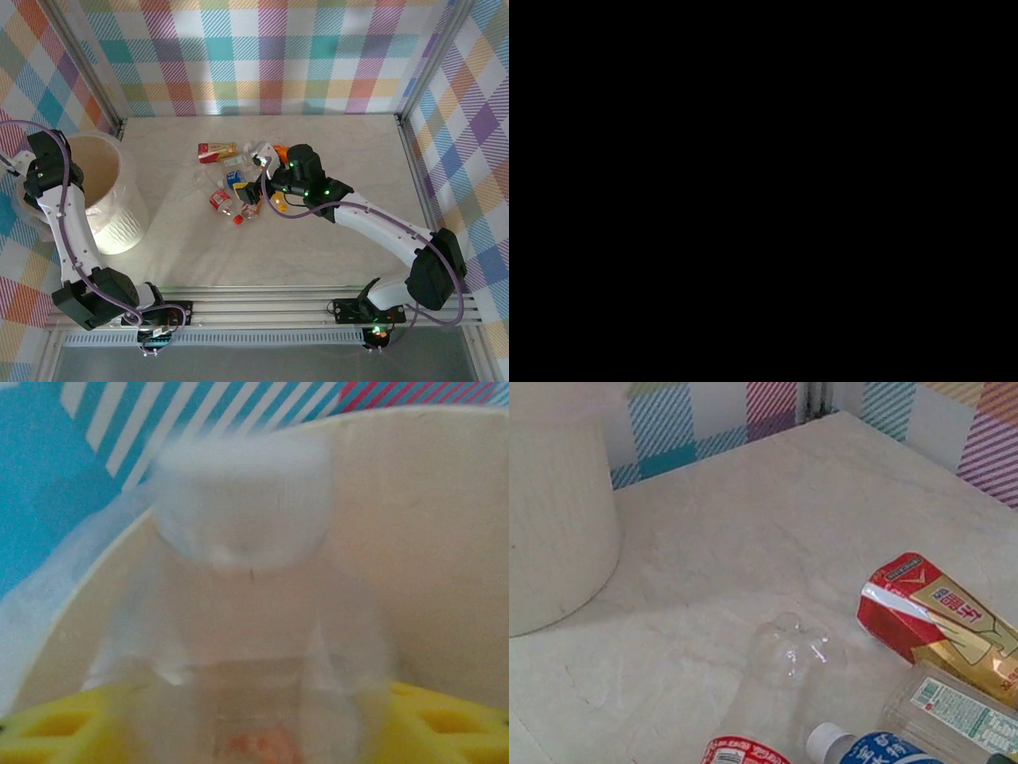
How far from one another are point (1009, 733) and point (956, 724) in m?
0.03

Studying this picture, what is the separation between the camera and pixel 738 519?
23.20 inches

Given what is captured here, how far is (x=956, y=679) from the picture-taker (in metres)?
0.37

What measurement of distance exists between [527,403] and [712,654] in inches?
9.59

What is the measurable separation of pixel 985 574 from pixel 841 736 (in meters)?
0.25

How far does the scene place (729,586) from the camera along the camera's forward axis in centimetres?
51.1

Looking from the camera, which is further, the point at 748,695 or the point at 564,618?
the point at 564,618

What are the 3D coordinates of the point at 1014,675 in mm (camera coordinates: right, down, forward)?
(166, 69, 366)

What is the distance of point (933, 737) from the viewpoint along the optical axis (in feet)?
1.12

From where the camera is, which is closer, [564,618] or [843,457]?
[564,618]

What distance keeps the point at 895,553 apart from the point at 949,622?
6.44 inches

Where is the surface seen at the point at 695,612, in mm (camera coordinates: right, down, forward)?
(-64, 36, 487)

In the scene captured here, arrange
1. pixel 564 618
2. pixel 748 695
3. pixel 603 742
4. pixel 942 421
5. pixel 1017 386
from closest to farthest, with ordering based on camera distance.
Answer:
pixel 603 742 < pixel 748 695 < pixel 564 618 < pixel 1017 386 < pixel 942 421

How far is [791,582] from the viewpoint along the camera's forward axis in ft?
1.69

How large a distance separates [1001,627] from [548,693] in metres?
0.35

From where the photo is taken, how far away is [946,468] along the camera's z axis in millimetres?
667

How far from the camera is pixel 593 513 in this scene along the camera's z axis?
45.6cm

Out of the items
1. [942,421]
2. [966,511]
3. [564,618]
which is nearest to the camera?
[564,618]

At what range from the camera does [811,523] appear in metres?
0.58

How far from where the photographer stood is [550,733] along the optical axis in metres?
0.39

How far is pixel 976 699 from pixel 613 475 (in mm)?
529

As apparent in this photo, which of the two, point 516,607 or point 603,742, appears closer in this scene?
point 603,742

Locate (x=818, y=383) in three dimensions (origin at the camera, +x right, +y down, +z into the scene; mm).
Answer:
(77, -276, 787)
